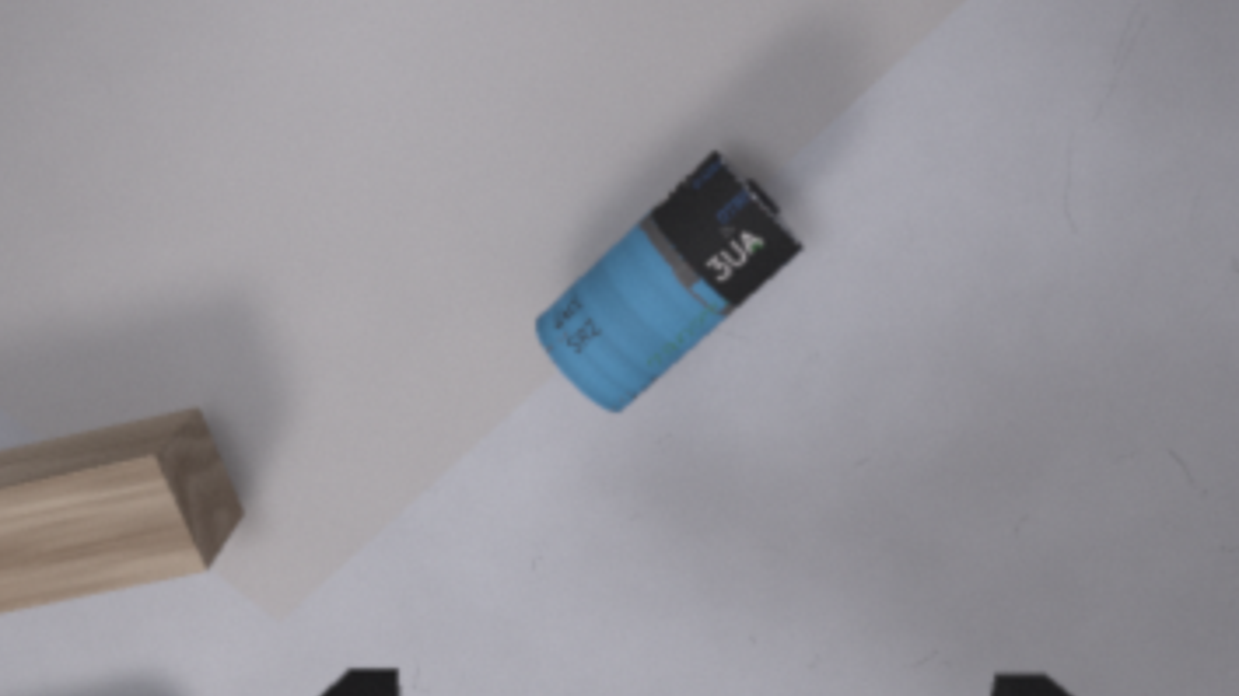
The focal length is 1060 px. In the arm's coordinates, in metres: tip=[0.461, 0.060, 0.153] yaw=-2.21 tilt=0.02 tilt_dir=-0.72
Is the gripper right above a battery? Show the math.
Battery: pixel (666, 285)
Where the gripper would land: (666, 380)
Gap right in the picture ≈ -0.001 m
Gap up in the picture ≈ 0.030 m
Picture right, in the arm's axes = (cos(yaw), sin(yaw)) = (cos(-2.21), sin(-2.21)) = (-0.597, -0.803)
Picture up, in the arm's axes = (-sin(yaw), cos(yaw)) = (0.803, -0.597)
Move = gap right · picture right + gap up · picture up = -0.001 · (-0.597, -0.803) + 0.030 · (0.803, -0.597) = (0.025, -0.017) m
New position = tip + move = (0.461, 0.060) + (0.025, -0.017) = (0.486, 0.043) m
Distance to move = √(0.025² + (-0.017)²) = 0.030 m
Lined up (within 0.02 m)? 0.030 ≥ 0.02, so no
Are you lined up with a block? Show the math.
Block: pixel (36, 522)
Where the gripper would land: (666, 380)
Gap right in the picture ≈ -0.131 m
Gap up in the picture ≈ -0.023 m
Picture right, in the arm's axes = (cos(yaw), sin(yaw)) = (cos(-2.21), sin(-2.21)) = (-0.597, -0.803)
Picture up, in the arm's axes = (-sin(yaw), cos(yaw)) = (0.803, -0.597)
Move = gap right · picture right + gap up · picture up = -0.131 · (-0.597, -0.803) + (-0.023) · (0.803, -0.597) = (0.060, 0.119) m
New position = tip + move = (0.461, 0.060) + (0.060, 0.119) = (0.521, 0.179) m
Distance to move = √(0.060² + 0.119²) = 0.133 m
Lined up (within 0.02 m)? 0.133 ≥ 0.02, so no
